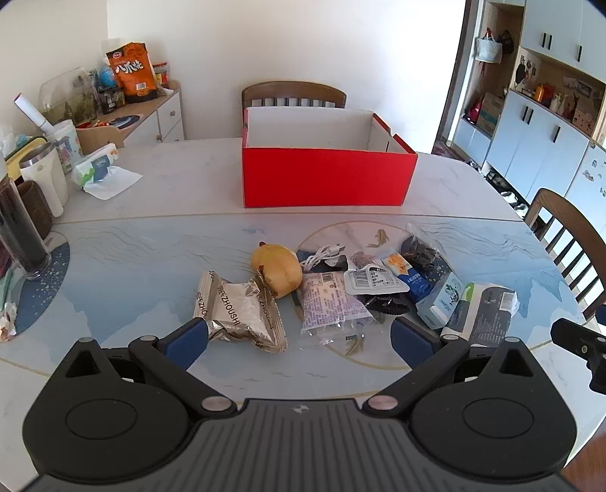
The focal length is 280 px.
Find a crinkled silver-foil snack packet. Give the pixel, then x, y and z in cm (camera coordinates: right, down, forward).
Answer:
(242,314), at (-5.7, 6.2, 27.4)

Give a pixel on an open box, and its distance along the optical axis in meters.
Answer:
(325, 178), 0.428 meters

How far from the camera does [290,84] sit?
3.538 ft

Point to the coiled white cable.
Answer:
(322, 257)

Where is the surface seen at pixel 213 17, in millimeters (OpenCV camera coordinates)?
(-358, -977, 834)

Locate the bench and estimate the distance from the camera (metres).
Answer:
(151, 257), 0.363 metres

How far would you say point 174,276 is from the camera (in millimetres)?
343

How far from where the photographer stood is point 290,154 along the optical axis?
388 mm

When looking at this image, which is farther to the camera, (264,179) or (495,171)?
(495,171)

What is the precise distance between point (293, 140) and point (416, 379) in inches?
23.12

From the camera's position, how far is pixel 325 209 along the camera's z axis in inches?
18.38

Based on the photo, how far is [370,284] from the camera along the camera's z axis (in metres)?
0.30

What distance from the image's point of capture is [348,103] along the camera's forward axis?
1183 mm

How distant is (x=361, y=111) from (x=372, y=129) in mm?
47

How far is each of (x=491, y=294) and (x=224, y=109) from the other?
126.4cm

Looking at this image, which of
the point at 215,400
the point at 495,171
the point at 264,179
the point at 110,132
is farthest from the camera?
the point at 495,171

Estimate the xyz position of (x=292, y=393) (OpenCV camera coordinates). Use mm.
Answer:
(-7, 138, 252)

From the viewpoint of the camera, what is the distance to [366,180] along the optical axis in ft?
1.45

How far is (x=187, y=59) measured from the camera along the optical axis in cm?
95.6

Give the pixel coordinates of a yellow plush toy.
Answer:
(278, 270)

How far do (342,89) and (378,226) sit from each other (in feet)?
3.23

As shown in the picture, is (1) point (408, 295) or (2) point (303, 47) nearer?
(1) point (408, 295)
